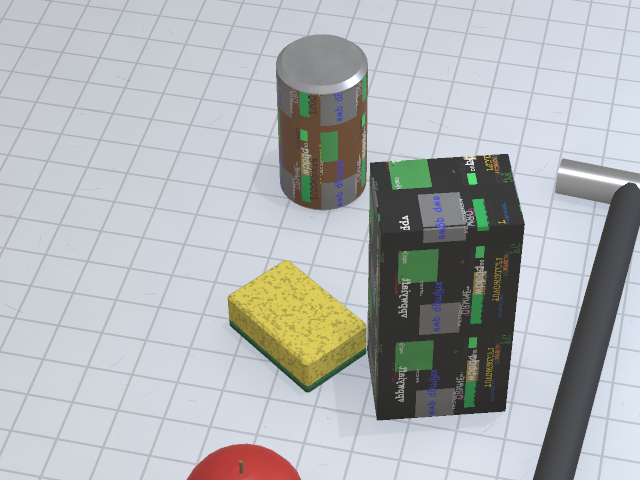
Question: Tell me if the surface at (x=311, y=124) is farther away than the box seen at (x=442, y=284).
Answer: yes

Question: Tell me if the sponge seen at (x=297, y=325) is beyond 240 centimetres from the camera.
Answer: no

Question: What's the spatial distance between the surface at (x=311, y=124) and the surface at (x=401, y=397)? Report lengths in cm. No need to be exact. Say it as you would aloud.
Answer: twenty-two centimetres

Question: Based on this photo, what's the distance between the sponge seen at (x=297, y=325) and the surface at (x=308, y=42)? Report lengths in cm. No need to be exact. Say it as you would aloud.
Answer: twenty-one centimetres

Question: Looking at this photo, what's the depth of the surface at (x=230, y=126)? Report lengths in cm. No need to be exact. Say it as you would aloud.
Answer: one hundred thirty-eight centimetres

